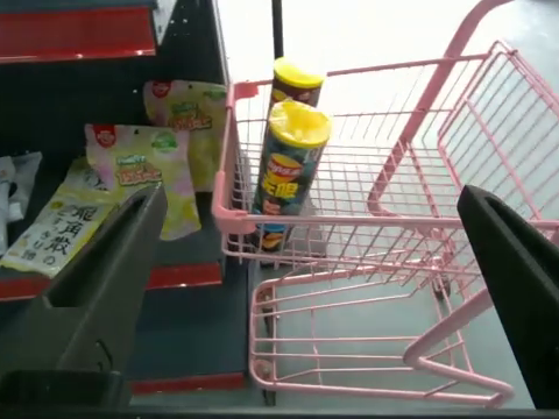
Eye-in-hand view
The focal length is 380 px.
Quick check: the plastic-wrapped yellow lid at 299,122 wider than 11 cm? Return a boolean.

false

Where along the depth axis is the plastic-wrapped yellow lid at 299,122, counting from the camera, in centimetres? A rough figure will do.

41

